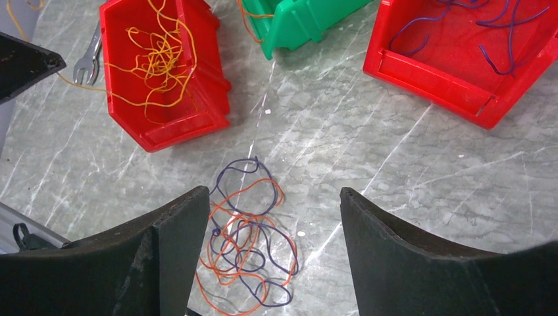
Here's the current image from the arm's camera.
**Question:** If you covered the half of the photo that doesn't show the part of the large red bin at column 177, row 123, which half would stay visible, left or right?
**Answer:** left

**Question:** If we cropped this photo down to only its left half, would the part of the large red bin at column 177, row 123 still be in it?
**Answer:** yes

